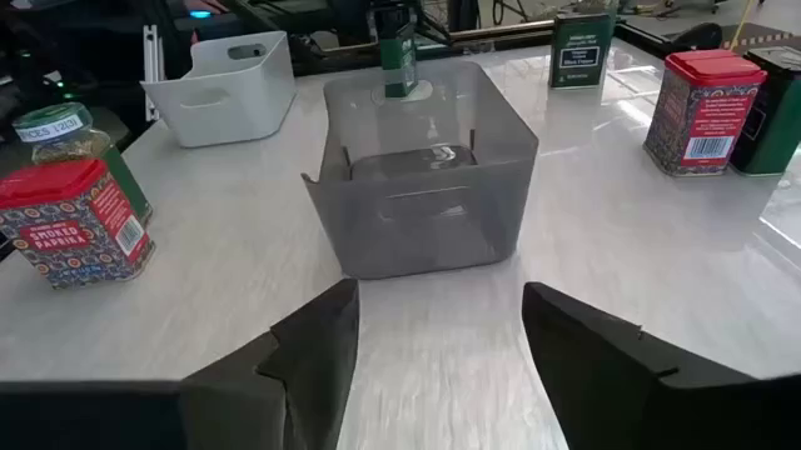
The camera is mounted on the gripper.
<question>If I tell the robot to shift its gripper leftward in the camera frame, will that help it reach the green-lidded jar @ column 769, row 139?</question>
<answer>No</answer>
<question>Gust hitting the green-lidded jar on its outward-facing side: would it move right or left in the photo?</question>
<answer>Left</answer>
